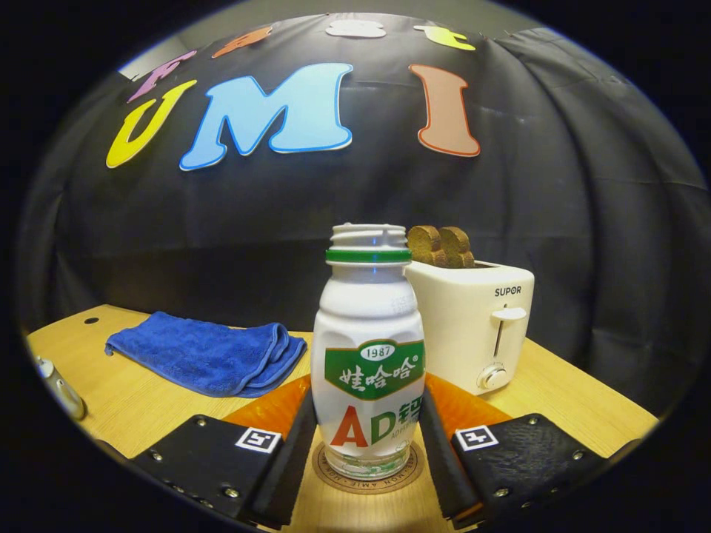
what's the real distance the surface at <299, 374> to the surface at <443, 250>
Close to 25.9 cm.
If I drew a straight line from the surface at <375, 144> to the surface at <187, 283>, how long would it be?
48.3 cm or so.
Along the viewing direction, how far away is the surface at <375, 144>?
37.5 cm.
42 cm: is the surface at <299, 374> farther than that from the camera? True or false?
False.
